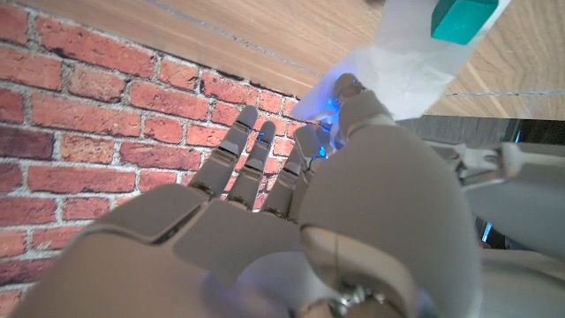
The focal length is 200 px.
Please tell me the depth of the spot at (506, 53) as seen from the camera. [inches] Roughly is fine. Depth: 9 in.
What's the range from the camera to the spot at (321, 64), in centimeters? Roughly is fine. I'd estimate 36 cm.
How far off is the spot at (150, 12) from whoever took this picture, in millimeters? About 288 mm.
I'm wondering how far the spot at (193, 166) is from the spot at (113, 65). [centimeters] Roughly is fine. ~28 cm
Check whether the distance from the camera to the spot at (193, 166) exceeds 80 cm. nope
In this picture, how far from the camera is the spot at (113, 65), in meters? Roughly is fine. Its depth is about 0.44 m.
